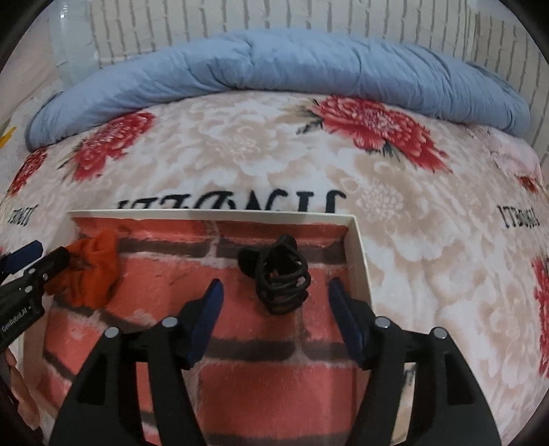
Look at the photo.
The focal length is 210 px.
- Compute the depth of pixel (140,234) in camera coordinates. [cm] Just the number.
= 18.3
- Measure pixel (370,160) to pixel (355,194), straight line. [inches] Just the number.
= 2.7
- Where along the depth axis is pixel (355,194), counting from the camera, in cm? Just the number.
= 21.8
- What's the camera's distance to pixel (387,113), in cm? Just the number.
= 36.8
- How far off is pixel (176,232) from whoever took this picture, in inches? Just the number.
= 7.2
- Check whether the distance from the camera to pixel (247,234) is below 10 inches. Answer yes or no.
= yes
